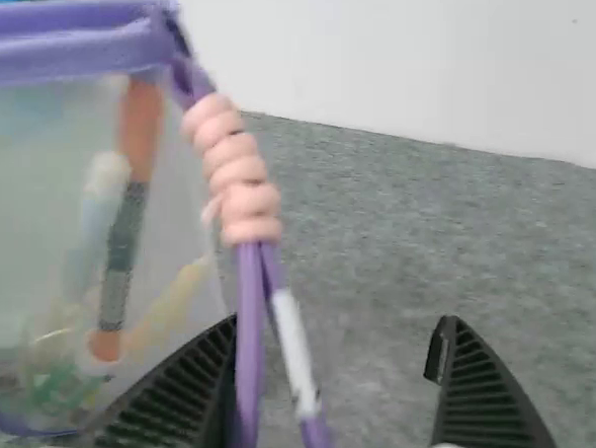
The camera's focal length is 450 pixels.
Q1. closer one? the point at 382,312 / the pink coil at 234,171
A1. Pretty sure it's the pink coil at 234,171.

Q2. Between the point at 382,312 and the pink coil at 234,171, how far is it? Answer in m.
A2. It's about 0.231 metres.

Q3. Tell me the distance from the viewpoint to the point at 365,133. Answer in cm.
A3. About 50.5 centimetres from the camera.

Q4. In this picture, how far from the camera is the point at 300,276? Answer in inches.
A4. That's 13.5 inches.

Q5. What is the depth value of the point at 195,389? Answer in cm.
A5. It's roughly 9.3 centimetres from the lens.

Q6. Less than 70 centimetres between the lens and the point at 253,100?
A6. yes

